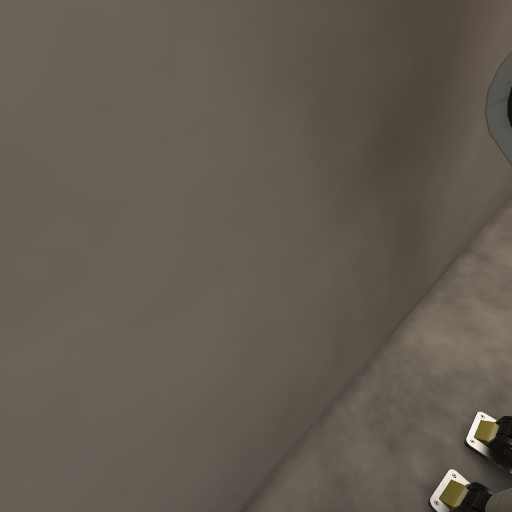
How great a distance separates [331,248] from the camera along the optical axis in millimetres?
488

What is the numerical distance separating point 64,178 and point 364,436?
92.2 cm

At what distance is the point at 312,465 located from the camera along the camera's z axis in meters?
0.744

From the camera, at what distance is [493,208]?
1.308 m

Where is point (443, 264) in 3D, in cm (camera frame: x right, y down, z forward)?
(74.8, 3.4, 109.0)

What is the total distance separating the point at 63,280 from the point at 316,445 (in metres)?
0.826

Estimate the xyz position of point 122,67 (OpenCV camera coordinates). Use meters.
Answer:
(-0.098, -0.138, 0.200)

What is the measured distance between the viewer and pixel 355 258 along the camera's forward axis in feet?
1.854

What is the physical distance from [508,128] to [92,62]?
1.016ft

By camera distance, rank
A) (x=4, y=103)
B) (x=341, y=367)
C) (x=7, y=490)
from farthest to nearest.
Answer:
(x=341, y=367), (x=7, y=490), (x=4, y=103)

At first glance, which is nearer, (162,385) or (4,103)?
(4,103)

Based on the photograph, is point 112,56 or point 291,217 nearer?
point 112,56

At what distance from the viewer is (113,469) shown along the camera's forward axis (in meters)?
0.352

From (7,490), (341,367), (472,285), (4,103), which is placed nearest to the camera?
(4,103)

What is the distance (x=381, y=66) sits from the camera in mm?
385

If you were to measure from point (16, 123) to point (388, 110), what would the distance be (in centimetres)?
47.3

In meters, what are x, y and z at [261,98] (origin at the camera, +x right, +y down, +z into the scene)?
(0.006, -0.163, 0.283)

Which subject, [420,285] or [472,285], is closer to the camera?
[420,285]

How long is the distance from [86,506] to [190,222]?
38.6cm

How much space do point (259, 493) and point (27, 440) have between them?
679 mm

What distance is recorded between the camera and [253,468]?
2.122 feet

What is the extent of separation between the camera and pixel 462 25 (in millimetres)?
482

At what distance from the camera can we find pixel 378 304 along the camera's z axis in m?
0.770
